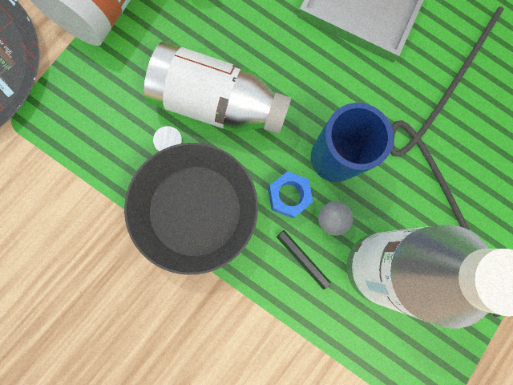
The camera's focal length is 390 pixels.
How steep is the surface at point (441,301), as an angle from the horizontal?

~62 degrees

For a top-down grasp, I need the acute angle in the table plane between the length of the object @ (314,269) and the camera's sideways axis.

~48 degrees

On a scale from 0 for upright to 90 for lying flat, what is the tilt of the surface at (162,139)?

~90 degrees

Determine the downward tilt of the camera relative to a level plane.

~81 degrees

